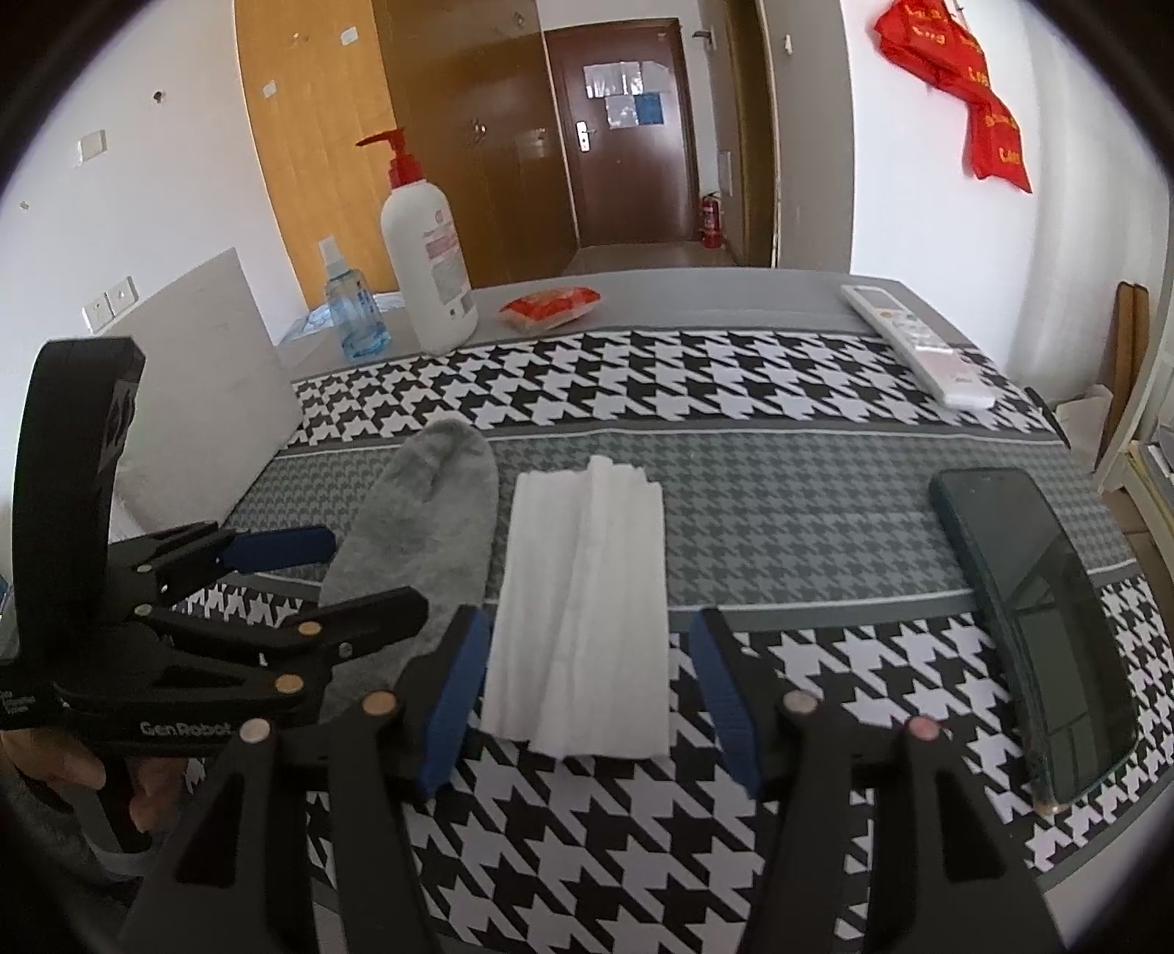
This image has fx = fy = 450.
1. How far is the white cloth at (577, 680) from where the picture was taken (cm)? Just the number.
13.4
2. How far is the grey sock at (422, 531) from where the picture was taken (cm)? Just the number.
19.8
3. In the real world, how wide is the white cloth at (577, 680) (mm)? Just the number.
61
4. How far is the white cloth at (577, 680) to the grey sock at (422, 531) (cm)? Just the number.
10.6
